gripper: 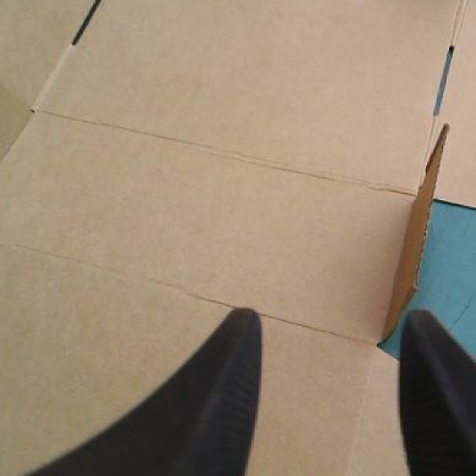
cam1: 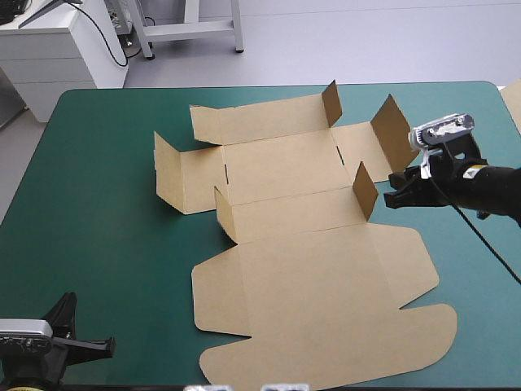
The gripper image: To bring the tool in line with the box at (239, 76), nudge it left.
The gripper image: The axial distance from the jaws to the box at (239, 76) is 0.333 m.
